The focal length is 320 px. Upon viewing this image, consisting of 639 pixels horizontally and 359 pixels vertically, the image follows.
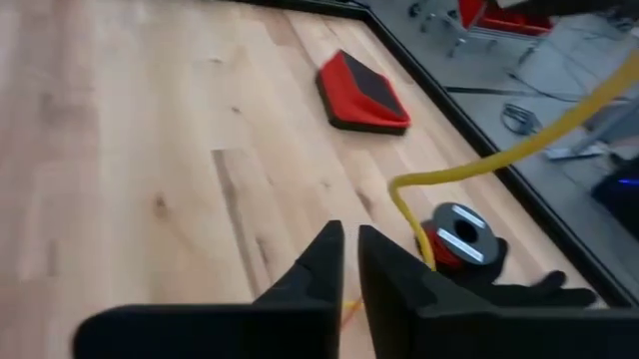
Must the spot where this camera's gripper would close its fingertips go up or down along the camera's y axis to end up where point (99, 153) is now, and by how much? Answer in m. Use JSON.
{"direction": "up", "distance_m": 0.043}

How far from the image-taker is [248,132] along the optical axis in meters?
0.344

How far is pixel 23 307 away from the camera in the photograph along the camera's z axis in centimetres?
19.1

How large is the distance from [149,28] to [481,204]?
47.0 cm

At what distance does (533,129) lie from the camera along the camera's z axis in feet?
7.902

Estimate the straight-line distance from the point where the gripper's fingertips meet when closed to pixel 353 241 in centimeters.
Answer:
19.2

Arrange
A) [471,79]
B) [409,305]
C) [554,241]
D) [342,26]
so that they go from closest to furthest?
[409,305]
[554,241]
[342,26]
[471,79]

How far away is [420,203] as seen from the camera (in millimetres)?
357

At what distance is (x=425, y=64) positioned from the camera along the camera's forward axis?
258.6 centimetres

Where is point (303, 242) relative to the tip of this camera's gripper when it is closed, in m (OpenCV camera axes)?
(-0.026, 0.034, 0.170)

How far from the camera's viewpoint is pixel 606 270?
360 mm

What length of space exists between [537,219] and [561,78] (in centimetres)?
392.5

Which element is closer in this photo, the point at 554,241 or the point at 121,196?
the point at 121,196

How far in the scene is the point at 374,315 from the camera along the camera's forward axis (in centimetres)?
8.3

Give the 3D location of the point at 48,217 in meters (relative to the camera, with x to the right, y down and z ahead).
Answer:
(-0.193, 0.026, 0.227)

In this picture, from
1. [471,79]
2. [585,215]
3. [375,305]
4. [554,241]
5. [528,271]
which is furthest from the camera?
[471,79]

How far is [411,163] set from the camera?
15.70 inches

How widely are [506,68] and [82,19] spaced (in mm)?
3558

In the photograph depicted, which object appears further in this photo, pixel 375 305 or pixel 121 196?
pixel 121 196

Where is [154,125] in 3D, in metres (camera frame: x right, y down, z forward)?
(-0.161, -0.054, 0.311)

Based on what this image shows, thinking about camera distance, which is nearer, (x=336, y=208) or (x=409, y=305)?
(x=409, y=305)

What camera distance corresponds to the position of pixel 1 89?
0.926 ft

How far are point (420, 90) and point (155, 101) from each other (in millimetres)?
398

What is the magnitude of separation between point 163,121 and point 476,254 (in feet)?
1.050

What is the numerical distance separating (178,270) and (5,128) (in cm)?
18.9

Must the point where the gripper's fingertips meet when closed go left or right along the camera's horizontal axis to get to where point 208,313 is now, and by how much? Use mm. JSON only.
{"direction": "left", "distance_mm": 23}

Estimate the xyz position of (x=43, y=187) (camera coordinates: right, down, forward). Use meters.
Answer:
(-0.208, 0.005, 0.239)
